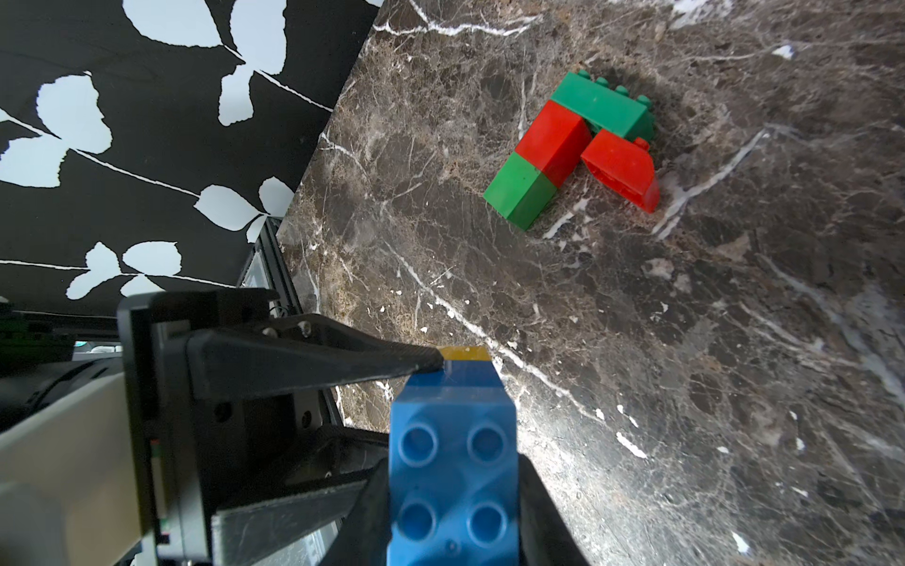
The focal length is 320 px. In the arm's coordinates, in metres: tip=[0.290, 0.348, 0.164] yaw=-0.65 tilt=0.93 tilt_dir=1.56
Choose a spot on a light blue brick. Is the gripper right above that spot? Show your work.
Light blue brick: pixel (453, 489)
Where the gripper would land: (449, 472)
Error right in the picture ≈ 0.013 m
Error up in the picture ≈ 0.001 m
Picture right, in the arm's axes = (cos(yaw), sin(yaw)) = (cos(-0.65), sin(-0.65)) = (0.796, -0.605)
Picture up, in the arm's axes = (-sin(yaw), cos(yaw)) = (0.605, 0.796)
Move = error right · picture right + error up · picture up = 0.013 · (0.796, -0.605) + 0.001 · (0.605, 0.796) = (0.011, -0.007) m
New position = tip + move = (0.290, 0.348) + (0.011, -0.007) = (0.301, 0.341) m
Length of the move = √(0.011² + (-0.007)²) = 0.013 m
Lined up (within 0.02 m)? 0.013 < 0.02, so yes
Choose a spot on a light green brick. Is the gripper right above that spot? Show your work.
Light green brick: pixel (521, 188)
Where the gripper would land: (449, 472)
Error right in the picture ≈ -0.023 m (as if seen from straight overhead; perspective puts the point's pixel right of the landing spot)
Error up in the picture ≈ 0.147 m
Picture right, in the arm's axes = (cos(yaw), sin(yaw)) = (cos(-0.65), sin(-0.65)) = (0.796, -0.605)
Picture up, in the arm's axes = (-sin(yaw), cos(yaw)) = (0.605, 0.796)
Move = error right · picture right + error up · picture up = -0.023 · (0.796, -0.605) + 0.147 · (0.605, 0.796) = (0.071, 0.131) m
New position = tip + move = (0.290, 0.348) + (0.071, 0.131) = (0.361, 0.479) m
Length of the move = √(0.071² + 0.131²) = 0.149 m
Lined up (within 0.02 m)? 0.149 ≥ 0.02, so no
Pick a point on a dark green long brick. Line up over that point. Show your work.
Dark green long brick: pixel (602, 105)
Where the gripper would land: (449, 472)
Error right in the picture ≈ 0.035 m
Error up in the picture ≈ 0.180 m
Picture right, in the arm's axes = (cos(yaw), sin(yaw)) = (cos(-0.65), sin(-0.65)) = (0.796, -0.605)
Picture up, in the arm's axes = (-sin(yaw), cos(yaw)) = (0.605, 0.796)
Move = error right · picture right + error up · picture up = 0.035 · (0.796, -0.605) + 0.180 · (0.605, 0.796) = (0.137, 0.122) m
New position = tip + move = (0.290, 0.348) + (0.137, 0.122) = (0.427, 0.470) m
Length of the move = √(0.137² + 0.122²) = 0.183 m
Lined up already (within 0.02 m)? 0.183 ≥ 0.02, so no
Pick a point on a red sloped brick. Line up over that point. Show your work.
Red sloped brick: pixel (619, 167)
Where the gripper would land: (449, 472)
Error right in the picture ≈ 0.040 m
Error up in the picture ≈ 0.138 m
Picture right, in the arm's axes = (cos(yaw), sin(yaw)) = (cos(-0.65), sin(-0.65)) = (0.796, -0.605)
Picture up, in the arm's axes = (-sin(yaw), cos(yaw)) = (0.605, 0.796)
Move = error right · picture right + error up · picture up = 0.040 · (0.796, -0.605) + 0.138 · (0.605, 0.796) = (0.115, 0.086) m
New position = tip + move = (0.290, 0.348) + (0.115, 0.086) = (0.405, 0.434) m
Length of the move = √(0.115² + 0.086²) = 0.144 m
Lined up already (within 0.02 m)? 0.144 ≥ 0.02, so no
